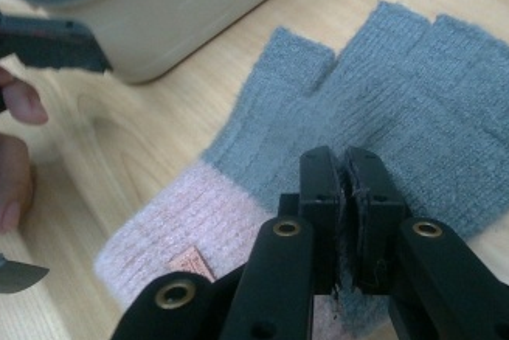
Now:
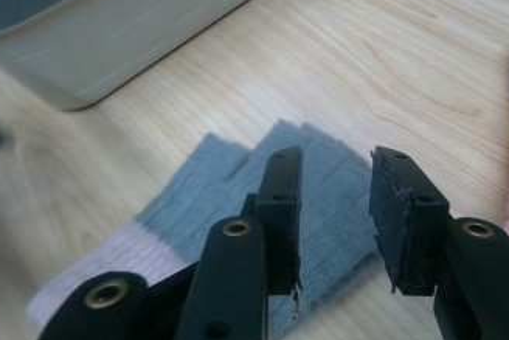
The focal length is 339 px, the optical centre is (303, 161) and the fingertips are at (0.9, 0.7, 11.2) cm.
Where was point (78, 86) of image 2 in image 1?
[146, 58]
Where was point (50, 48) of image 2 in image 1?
[126, 18]
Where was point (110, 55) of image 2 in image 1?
[178, 25]
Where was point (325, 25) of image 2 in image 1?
out of view
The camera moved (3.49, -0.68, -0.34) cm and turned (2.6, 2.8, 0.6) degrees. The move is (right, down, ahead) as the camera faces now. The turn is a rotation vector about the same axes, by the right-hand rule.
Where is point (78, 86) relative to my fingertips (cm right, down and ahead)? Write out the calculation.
In image 1: (146, 58)
Lens distortion: small
Corrected for the turn = (146, 58) rotated by (-2.6, -2.8, -0.6) degrees = (127, 74)
Parallax in x = 127 - 78 = 49 px
Pixels from centre = 127 - 303 = -176 px
Depth = (focal length * move right - pixels from centre * move ahead) / parallax = (339 * 3.49 - (-176) * (-0.34)) / 49 = (1183.11 - 59.84) / 49 = 1123.27 / 49 = 22.9 cm
Right of the camera: about -15.4 cm
Down from the camera: about -5.1 cm
Offset = (right, down, depth) - fingertips = (-15.4, -5.1, 22.9) - (0.9, 0.7, 11.2) = (-16.3, -5.8, 11.7) cm
Would the fingertips close on that exact spot? no
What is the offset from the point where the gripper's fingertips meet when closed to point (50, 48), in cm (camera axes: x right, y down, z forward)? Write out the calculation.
In image 1: (126, 18)
Lens distortion: small
Corrected for the turn = (126, 18) rotated by (-2.6, -2.8, -0.6) degrees = (106, 34)
Parallax in x = 106 - 50 = 56 px
Pixels from centre = 106 - 303 = -197 px
Depth = (focal length * move right - pixels from centre * move ahead) / parallax = (339 * 3.49 - (-197) * (-0.34)) / 56 = (1183.11 - 66.98) / 56 = 1116.13 / 56 = 19.9 cm
Right of the camera: about -15.1 cm
Down from the camera: about -6.6 cm
Offset = (right, down, depth) - fingertips = (-15.1, -6.6, 19.9) - (0.9, 0.7, 11.2) = (-16.0, -7.3, 8.7) cm
Would the fingertips close on that exact spot? no
